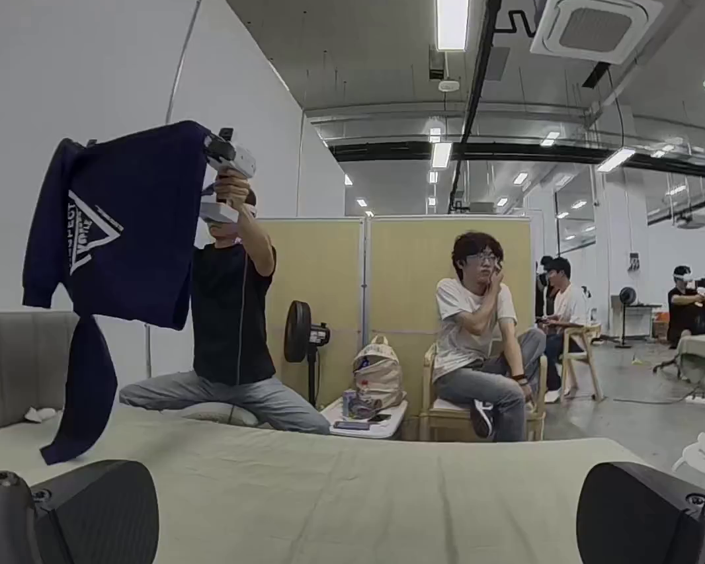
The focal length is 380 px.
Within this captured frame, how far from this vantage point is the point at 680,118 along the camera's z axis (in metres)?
5.596

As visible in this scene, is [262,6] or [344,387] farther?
[262,6]

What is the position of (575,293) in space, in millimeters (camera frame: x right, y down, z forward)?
(2019, 102, 3026)

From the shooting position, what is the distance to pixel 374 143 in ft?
23.608

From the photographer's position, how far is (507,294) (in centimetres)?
178.9

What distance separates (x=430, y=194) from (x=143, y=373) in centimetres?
640.7

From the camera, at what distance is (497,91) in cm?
676.6

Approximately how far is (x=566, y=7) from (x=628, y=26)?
67.8 centimetres

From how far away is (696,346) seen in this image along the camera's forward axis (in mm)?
2822

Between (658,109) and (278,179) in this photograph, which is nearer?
(278,179)

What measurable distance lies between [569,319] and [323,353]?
2.234m

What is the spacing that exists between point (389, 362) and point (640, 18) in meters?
3.559

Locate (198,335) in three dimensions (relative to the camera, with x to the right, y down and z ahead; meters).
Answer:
(-0.637, 0.220, 1.466)

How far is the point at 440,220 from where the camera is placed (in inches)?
84.24

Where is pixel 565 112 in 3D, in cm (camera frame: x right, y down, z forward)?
(450.0, -364.2, 662.1)

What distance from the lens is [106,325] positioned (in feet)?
4.894

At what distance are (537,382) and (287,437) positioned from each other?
1065mm

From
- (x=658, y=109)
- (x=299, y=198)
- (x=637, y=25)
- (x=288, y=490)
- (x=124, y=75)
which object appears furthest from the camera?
(x=658, y=109)

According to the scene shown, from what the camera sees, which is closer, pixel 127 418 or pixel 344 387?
pixel 127 418

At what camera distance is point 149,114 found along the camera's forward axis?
1.690m

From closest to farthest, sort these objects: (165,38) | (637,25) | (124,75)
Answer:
(124,75)
(165,38)
(637,25)

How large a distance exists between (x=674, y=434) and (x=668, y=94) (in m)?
6.934

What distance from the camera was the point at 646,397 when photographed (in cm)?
272.7
